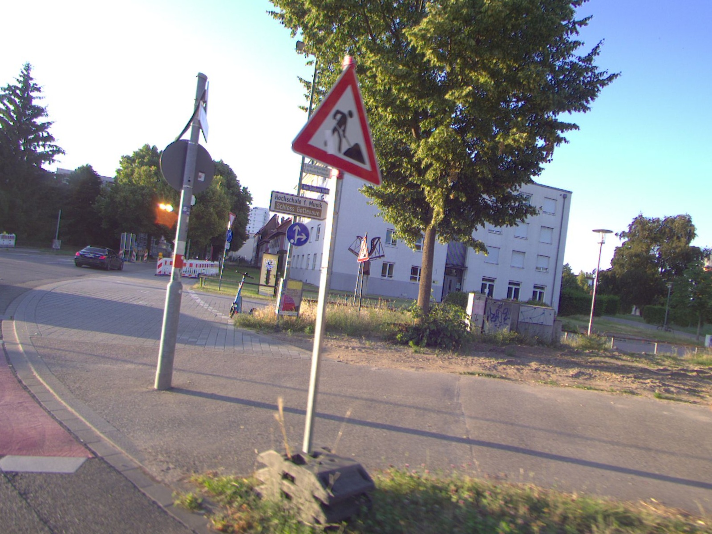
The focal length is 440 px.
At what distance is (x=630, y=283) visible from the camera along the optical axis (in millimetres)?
63790

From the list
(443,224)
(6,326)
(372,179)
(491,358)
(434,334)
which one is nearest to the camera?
(372,179)

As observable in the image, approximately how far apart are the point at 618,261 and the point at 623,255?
4.11 ft

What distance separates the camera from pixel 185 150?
5211 millimetres

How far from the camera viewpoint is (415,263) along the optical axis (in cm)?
3807

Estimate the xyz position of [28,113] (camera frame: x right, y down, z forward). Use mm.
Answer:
(-35401, -15937, 50048)

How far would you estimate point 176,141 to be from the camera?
198 inches

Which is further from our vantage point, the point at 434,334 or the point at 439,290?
the point at 439,290

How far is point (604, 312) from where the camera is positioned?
52.3 m

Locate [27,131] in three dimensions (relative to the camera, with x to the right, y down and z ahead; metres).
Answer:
(-34.44, -13.62, 48.48)

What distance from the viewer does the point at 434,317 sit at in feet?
36.5

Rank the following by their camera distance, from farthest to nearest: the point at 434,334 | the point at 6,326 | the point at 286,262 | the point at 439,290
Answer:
the point at 286,262
the point at 439,290
the point at 434,334
the point at 6,326

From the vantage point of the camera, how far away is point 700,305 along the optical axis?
102 ft

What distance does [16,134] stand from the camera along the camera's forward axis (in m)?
49.0

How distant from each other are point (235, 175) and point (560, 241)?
182 feet

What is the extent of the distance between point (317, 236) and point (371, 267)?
8170mm

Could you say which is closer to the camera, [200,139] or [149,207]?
[200,139]

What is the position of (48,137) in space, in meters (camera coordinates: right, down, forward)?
(-34.88, -14.17, 52.33)

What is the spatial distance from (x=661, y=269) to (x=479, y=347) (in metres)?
66.0

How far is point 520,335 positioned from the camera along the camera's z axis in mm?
13195

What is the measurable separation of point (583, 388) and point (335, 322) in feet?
21.3

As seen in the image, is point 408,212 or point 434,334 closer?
point 434,334

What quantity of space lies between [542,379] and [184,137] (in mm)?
7267
